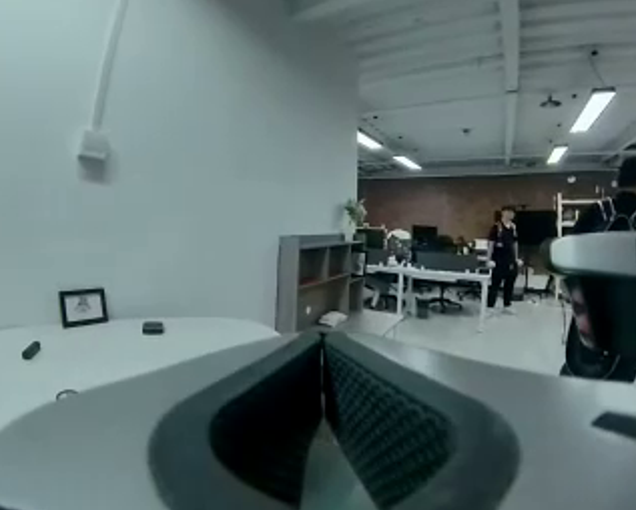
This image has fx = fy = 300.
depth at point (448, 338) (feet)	11.3
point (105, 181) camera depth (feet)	2.9
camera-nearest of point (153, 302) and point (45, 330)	point (45, 330)
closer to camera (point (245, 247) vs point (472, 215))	point (245, 247)
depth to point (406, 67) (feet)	8.0
